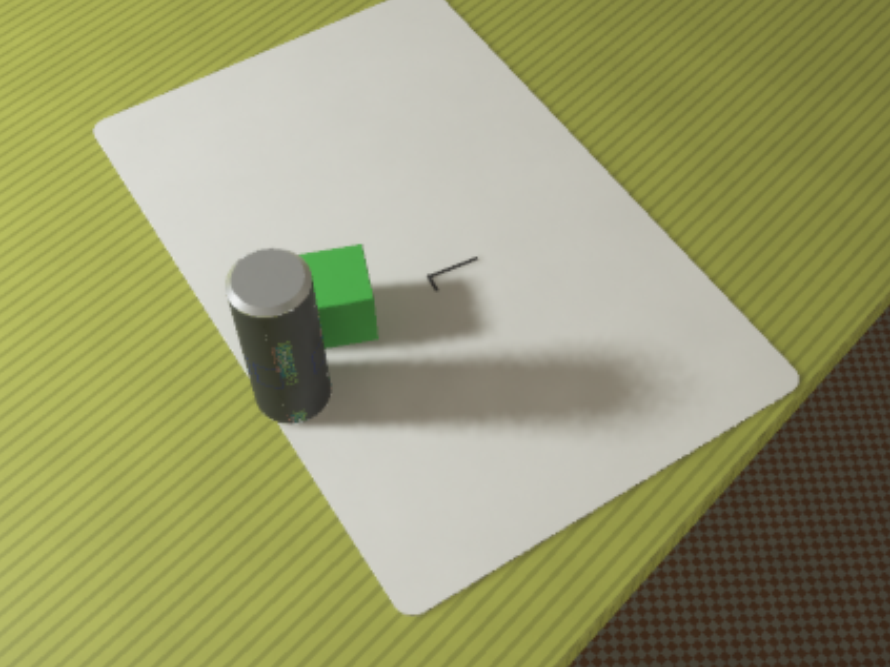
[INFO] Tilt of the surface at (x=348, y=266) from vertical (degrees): 90
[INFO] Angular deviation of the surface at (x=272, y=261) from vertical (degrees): 89
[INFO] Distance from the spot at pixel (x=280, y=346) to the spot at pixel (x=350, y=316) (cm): 9.9
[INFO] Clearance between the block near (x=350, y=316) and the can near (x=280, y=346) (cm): 1.0
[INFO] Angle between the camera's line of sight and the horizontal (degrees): 55
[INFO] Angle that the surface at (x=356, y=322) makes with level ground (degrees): 90
